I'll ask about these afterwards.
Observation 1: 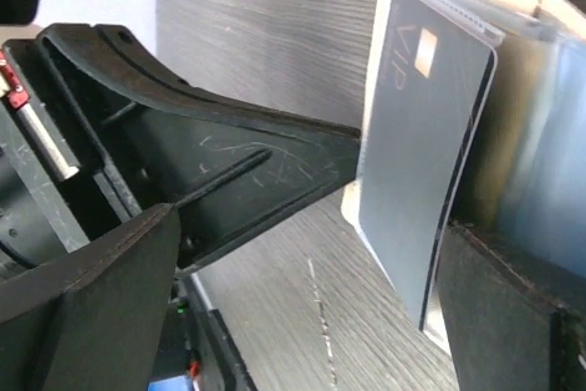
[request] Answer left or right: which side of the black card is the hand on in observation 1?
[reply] Left
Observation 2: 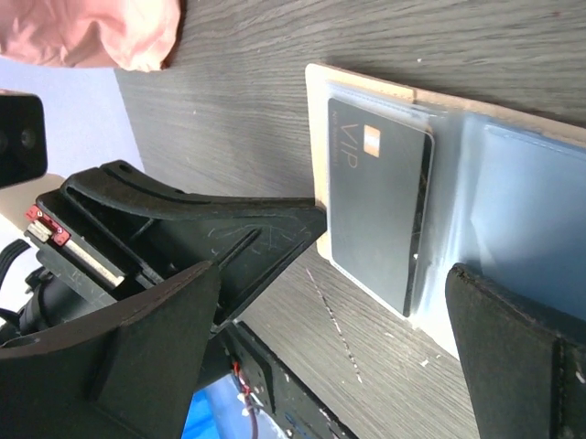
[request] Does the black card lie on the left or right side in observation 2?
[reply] Right
